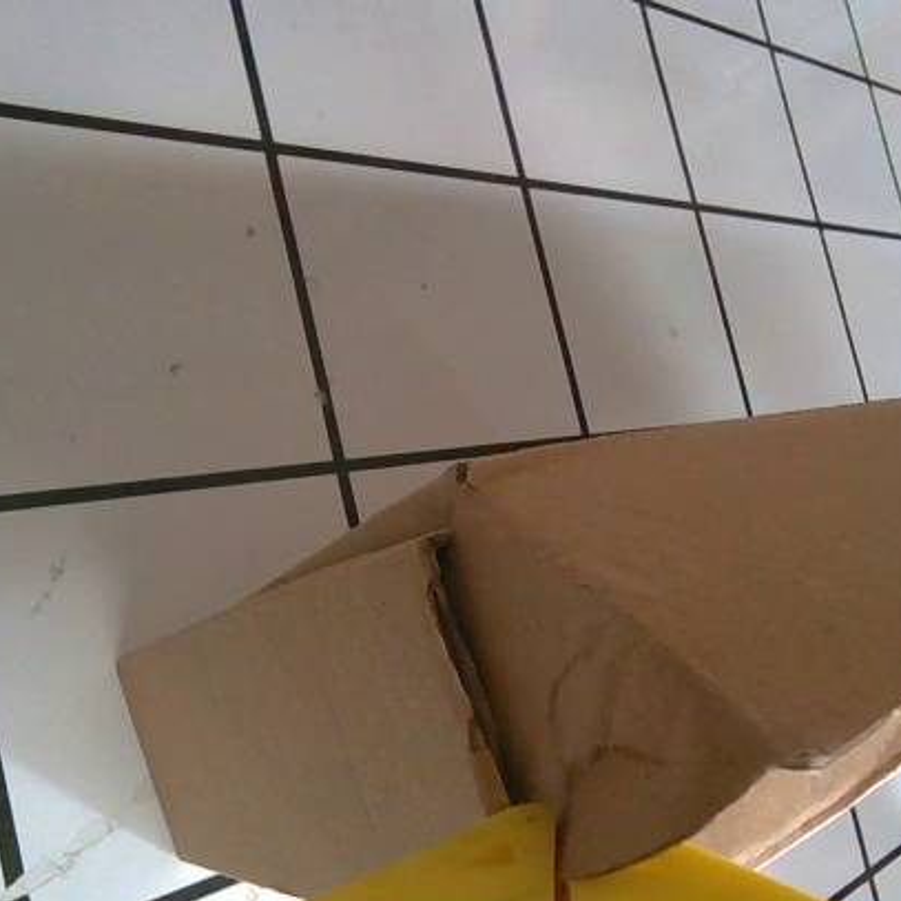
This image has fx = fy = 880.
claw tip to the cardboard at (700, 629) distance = 0.03 metres
